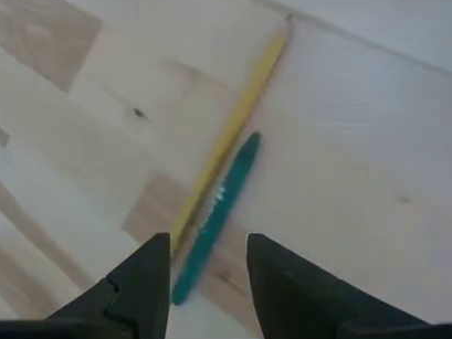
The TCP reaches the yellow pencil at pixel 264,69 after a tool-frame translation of 3.0 cm to the right, 4.8 cm up and 7.9 cm forward.
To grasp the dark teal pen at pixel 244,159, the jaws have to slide right.
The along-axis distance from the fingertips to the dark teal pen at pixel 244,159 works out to 6.4 cm.
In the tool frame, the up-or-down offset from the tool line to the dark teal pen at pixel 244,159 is 0.9 cm up.
